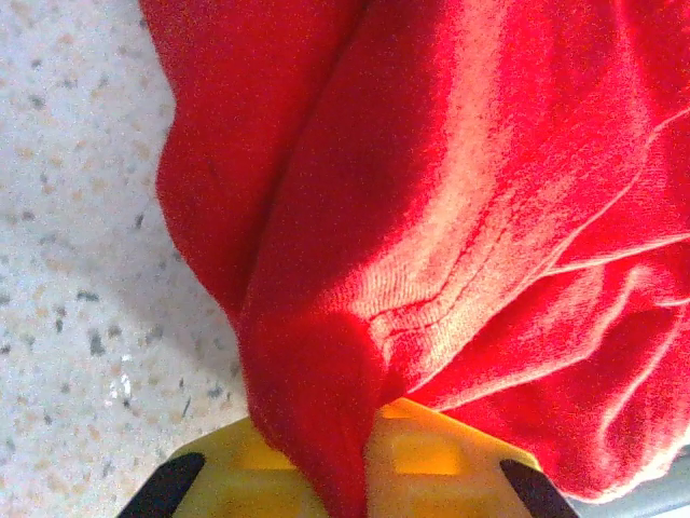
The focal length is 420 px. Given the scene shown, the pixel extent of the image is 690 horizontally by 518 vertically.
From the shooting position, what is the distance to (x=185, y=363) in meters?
0.094

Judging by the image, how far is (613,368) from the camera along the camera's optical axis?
12.9 centimetres

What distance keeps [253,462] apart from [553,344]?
0.088 m

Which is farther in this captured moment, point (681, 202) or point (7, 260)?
point (681, 202)

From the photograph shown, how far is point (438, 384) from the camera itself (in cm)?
10.5

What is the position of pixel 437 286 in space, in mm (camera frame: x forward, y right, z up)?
(93, 20, -6)

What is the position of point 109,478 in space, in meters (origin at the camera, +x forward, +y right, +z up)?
(0.095, -0.054, -0.050)

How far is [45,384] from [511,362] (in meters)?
0.110

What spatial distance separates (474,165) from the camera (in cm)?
9.1

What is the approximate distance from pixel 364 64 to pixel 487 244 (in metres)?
0.049

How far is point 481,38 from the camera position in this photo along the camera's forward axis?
85 millimetres

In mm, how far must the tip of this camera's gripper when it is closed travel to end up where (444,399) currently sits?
28

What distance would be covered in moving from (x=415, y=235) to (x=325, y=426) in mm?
40

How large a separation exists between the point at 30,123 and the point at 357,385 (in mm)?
78

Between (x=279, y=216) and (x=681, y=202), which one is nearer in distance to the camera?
(x=279, y=216)

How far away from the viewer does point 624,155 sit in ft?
0.349

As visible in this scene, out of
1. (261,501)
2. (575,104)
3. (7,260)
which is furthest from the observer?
(575,104)

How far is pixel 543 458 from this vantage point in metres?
0.130

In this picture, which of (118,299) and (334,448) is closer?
(334,448)

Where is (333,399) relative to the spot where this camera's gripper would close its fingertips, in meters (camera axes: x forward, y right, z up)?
(-0.021, -0.003, 0.010)

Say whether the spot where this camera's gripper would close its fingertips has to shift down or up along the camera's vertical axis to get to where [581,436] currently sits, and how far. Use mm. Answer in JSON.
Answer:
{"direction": "down", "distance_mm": 21}

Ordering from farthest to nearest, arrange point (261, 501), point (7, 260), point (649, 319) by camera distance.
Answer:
point (649, 319) → point (7, 260) → point (261, 501)

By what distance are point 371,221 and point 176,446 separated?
0.227 feet

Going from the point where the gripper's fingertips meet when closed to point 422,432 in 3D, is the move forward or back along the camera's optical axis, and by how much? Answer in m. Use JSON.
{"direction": "back", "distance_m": 0.022}

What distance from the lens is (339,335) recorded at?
79 millimetres

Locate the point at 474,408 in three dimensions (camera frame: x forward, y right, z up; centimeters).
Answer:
(12.1, 3.8, -4.3)

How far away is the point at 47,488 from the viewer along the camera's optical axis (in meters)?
0.092
